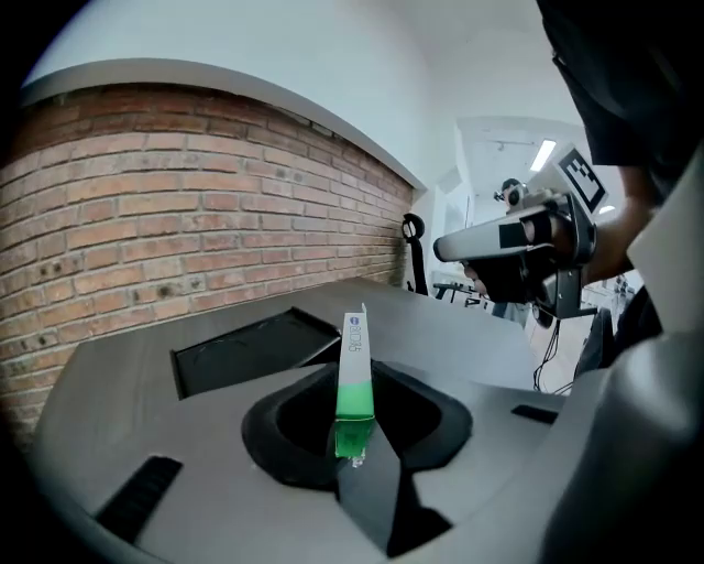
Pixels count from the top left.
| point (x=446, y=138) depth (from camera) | 98 centimeters. |
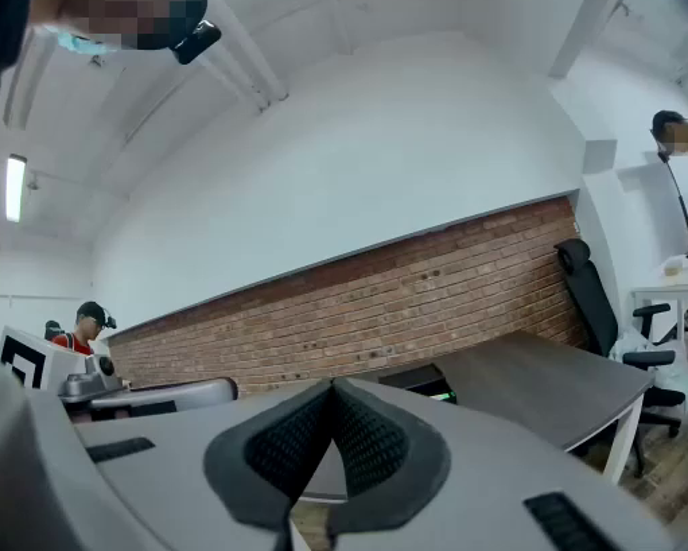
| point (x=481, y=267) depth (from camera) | 101 centimeters. |
